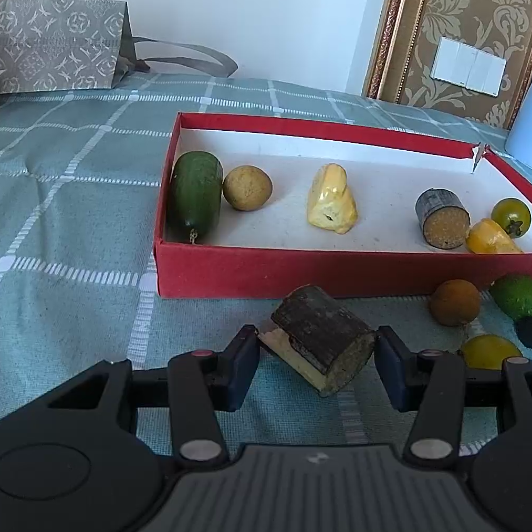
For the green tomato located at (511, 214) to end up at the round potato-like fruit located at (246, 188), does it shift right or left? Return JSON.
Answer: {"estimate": "left"}
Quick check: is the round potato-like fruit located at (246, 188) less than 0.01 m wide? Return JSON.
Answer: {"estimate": false}
